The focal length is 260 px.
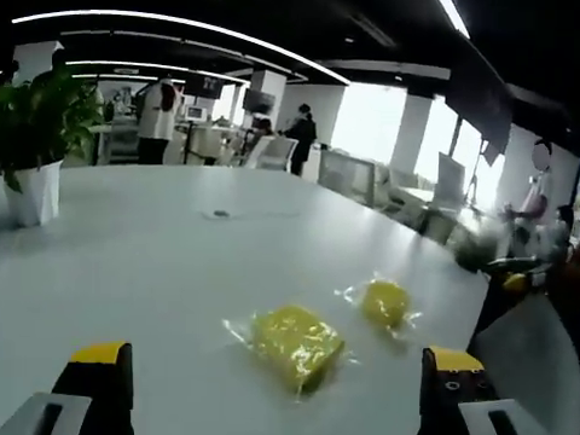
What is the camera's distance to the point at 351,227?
75.9cm

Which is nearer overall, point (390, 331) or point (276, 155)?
point (390, 331)

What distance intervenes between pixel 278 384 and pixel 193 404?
3.58 inches

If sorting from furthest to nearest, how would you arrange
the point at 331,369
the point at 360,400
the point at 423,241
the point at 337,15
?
the point at 337,15 > the point at 423,241 > the point at 331,369 > the point at 360,400

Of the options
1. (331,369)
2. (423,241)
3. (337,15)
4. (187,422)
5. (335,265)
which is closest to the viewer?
(187,422)

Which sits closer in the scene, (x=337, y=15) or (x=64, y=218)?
(x=64, y=218)

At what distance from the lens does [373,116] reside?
14.605ft

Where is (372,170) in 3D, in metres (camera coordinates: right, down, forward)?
(0.573, -0.322, 1.688)

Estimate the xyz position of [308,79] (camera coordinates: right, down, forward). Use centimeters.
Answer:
(45.1, -311.7, 516.2)

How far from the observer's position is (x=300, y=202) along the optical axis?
880 mm

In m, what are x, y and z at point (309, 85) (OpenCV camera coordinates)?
(0.490, -3.070, 5.371)

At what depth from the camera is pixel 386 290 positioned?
0.392 m

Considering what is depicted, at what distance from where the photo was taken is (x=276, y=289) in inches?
15.28

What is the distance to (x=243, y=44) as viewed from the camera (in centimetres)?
404.1

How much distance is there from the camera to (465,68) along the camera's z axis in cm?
68.0

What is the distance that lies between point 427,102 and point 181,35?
463.9 centimetres

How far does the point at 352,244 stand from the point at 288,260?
22.4 centimetres

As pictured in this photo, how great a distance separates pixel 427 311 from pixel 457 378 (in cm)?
42.5

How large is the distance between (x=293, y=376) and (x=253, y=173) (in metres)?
1.005

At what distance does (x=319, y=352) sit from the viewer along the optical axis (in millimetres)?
239

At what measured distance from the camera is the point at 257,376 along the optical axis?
231mm

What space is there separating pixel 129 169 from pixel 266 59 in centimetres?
484.8

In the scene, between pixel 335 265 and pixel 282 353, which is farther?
pixel 335 265
